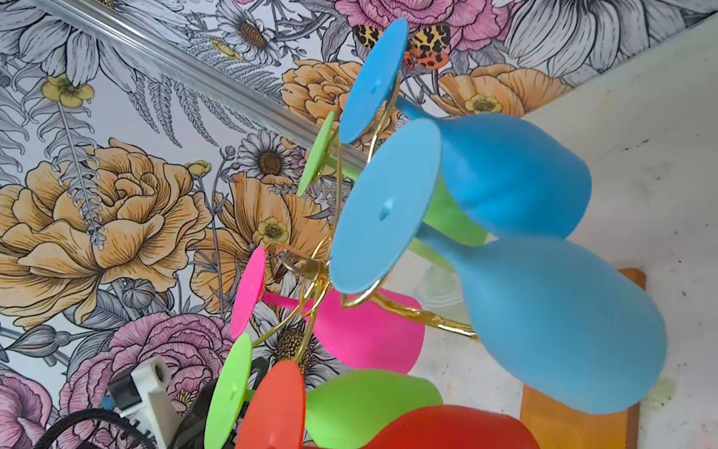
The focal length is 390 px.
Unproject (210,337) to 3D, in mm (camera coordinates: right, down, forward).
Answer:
(-286, 210, 783)

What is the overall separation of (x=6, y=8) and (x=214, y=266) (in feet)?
1.701

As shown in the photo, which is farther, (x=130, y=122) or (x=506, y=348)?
(x=130, y=122)

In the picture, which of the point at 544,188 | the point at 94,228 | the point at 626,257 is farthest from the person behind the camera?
the point at 94,228

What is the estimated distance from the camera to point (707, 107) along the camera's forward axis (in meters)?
0.381

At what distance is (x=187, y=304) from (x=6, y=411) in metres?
0.284

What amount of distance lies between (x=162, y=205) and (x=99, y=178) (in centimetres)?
10.4

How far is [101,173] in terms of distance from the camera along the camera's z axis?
75.4 centimetres

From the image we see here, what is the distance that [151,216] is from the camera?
2.546 feet

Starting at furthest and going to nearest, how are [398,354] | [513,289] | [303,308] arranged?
[398,354] → [303,308] → [513,289]

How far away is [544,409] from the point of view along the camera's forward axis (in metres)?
0.395

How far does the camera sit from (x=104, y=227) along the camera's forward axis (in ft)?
2.434

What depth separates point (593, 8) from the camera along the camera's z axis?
18.74 inches

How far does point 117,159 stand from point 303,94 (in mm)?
361

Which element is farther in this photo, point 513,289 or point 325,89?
point 325,89

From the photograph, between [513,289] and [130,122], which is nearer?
[513,289]

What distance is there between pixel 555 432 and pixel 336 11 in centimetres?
60.9

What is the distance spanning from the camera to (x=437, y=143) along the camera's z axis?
5.70 inches

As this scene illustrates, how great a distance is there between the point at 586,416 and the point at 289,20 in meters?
0.669

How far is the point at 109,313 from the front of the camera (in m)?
0.721

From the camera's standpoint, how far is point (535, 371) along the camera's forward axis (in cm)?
18.8

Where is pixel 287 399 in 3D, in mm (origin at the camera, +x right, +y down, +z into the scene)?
(-33, 79, 185)

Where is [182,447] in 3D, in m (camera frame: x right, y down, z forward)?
(-0.163, 0.196, 0.370)
